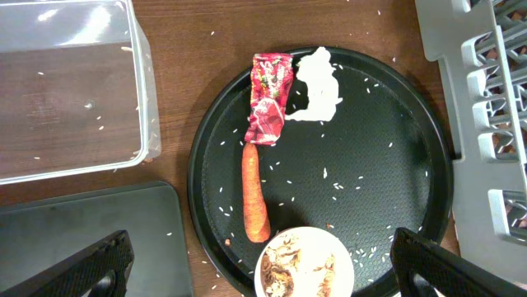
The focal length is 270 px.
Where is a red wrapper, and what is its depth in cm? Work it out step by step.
Location: (272, 73)
Edges: (265, 144), (273, 53)
Size in the image = √((273 - 265)² + (144 - 53)²) = 91 px
Physical size ≈ 11.6 cm
Distance = focal length × physical size / size in the image = 270 × 11.6 / 91 = 34.4 cm
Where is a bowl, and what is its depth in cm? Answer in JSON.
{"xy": [317, 239], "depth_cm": 34.5}
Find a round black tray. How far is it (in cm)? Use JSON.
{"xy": [381, 144], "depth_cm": 38.4}
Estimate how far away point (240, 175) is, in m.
0.36
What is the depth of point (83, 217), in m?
0.34
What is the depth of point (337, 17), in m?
0.39
